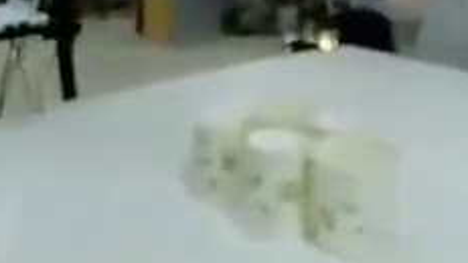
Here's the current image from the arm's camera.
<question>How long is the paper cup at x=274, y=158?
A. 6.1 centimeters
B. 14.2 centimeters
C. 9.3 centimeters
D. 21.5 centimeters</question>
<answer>C</answer>
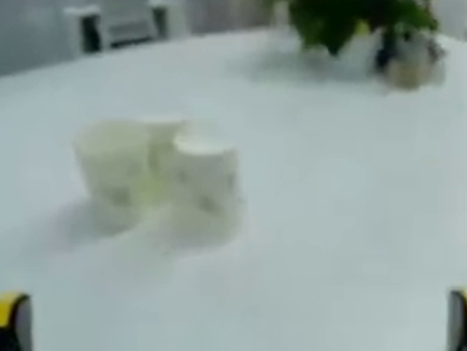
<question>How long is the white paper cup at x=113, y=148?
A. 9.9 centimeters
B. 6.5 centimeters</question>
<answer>A</answer>
